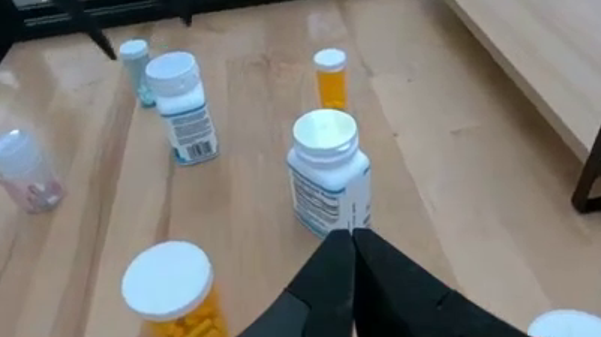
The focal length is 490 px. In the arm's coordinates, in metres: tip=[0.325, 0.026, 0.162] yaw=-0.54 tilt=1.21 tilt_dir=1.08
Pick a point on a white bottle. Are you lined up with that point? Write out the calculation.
White bottle: pixel (327, 162)
Going straight down, the gripper lands: below the picture
Error right in the picture: about -0.007 m
Error up in the picture: about 0.146 m
Picture right, in the arm's axes = (cos(yaw), sin(yaw)) = (cos(-0.54), sin(-0.54)) = (0.858, -0.514)
Picture up, in the arm's axes = (-sin(yaw), cos(yaw)) = (0.514, 0.858)
Move = error right * picture right + error up * picture up = -0.007 * (0.858, -0.514) + 0.146 * (0.514, 0.858) = (0.069, 0.129) m
Goal = tip + move = (0.325, 0.026) + (0.069, 0.129) = (0.394, 0.155) m
Distance to move = sqrt(0.069^2 + 0.129^2) = 0.146 m
Lined up (within 0.02 m)? 0.146 >= 0.02, so no
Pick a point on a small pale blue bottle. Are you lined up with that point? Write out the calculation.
Small pale blue bottle: pixel (135, 50)
Going straight down, the gripper lands: below the picture
Error right in the picture: about -0.177 m
Error up in the picture: about 0.332 m
Picture right, in the arm's axes = (cos(yaw), sin(yaw)) = (cos(-0.54), sin(-0.54)) = (0.858, -0.514)
Picture up, in the arm's axes = (-sin(yaw), cos(yaw)) = (0.514, 0.858)
Move = error right * picture right + error up * picture up = -0.177 * (0.858, -0.514) + 0.332 * (0.514, 0.858) = (0.019, 0.376) m
Goal = tip + move = (0.325, 0.026) + (0.019, 0.376) = (0.344, 0.402) m
Distance to move = sqrt(0.019^2 + 0.376^2) = 0.376 m
Lined up (within 0.02 m)? 0.376 >= 0.02, so no
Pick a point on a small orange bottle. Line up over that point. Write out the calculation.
Small orange bottle: pixel (331, 57)
Going straight down, the gripper lands: below the picture
Error right in the picture: about 0.001 m
Error up in the picture: about 0.286 m
Picture right, in the arm's axes = (cos(yaw), sin(yaw)) = (cos(-0.54), sin(-0.54)) = (0.858, -0.514)
Picture up, in the arm's axes = (-sin(yaw), cos(yaw)) = (0.514, 0.858)
Move = error right * picture right + error up * picture up = 0.001 * (0.858, -0.514) + 0.286 * (0.514, 0.858) = (0.148, 0.245) m
Goal = tip + move = (0.325, 0.026) + (0.148, 0.245) = (0.473, 0.271) m
Distance to move = sqrt(0.148^2 + 0.245^2) = 0.286 m
Lined up before moving (within 0.02 m)? 0.286 >= 0.02, so no
